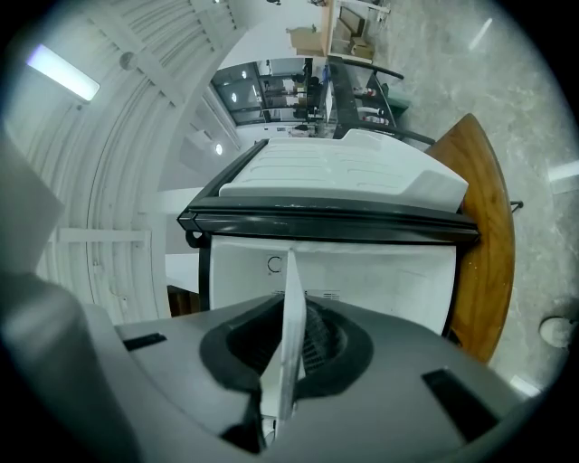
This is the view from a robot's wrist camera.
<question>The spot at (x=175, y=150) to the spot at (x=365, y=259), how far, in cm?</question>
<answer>234.7 cm</answer>
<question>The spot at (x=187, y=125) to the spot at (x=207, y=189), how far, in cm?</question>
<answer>241.4 cm</answer>
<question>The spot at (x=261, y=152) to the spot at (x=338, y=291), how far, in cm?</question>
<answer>45.5 cm</answer>
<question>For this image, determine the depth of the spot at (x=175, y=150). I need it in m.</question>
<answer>1.389 m</answer>
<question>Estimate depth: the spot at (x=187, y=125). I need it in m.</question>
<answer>1.453 m</answer>
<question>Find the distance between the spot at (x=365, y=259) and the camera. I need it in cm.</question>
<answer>37.3 cm</answer>
